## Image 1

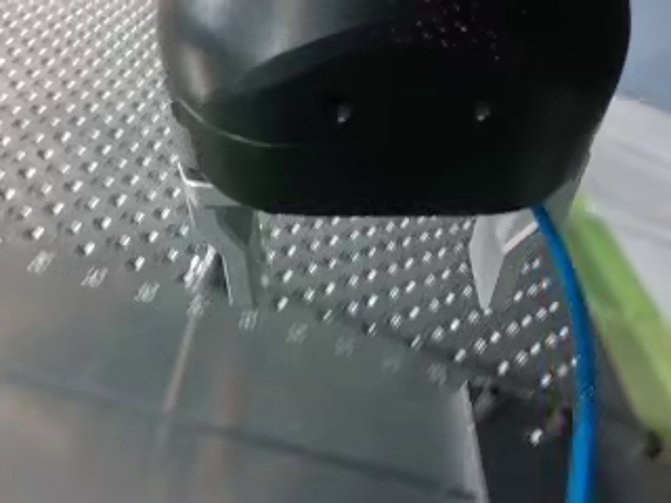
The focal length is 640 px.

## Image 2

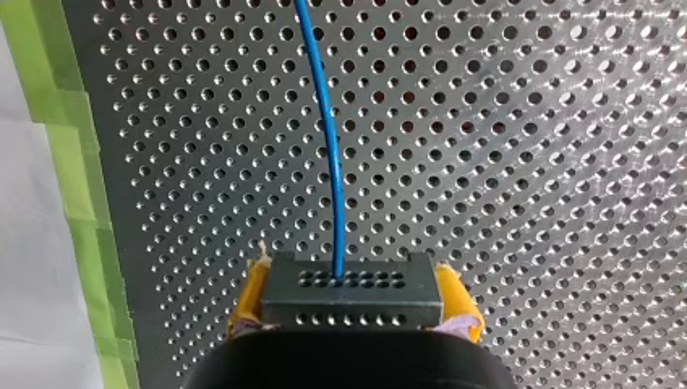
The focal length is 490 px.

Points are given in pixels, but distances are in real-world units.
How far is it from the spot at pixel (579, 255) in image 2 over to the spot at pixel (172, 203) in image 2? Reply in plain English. 31.3 cm
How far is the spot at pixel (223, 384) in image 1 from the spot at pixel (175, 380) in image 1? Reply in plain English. About 1.6 cm.
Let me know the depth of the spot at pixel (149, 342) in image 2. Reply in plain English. The depth is 46.3 cm.
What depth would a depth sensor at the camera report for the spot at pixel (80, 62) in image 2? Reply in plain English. Its depth is about 34.7 cm.
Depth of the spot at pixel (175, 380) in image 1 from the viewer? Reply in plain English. That's 21.1 cm.
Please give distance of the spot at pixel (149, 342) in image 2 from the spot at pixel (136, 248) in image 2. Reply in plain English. Roughly 10.5 cm.
